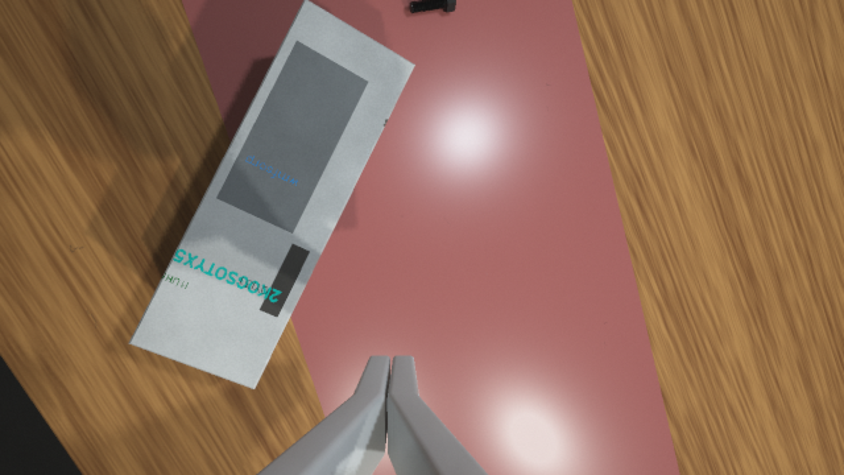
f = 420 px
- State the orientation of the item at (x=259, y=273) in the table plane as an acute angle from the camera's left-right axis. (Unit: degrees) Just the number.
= 63
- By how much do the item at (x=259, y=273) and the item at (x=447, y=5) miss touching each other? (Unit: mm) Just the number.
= 45
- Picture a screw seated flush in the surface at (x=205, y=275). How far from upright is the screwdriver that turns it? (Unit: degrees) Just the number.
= 0
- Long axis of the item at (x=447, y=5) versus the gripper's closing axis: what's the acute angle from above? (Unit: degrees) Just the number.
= 14
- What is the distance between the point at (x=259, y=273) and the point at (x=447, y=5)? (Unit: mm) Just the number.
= 175
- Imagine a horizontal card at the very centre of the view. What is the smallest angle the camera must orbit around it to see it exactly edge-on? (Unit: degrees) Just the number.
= 77
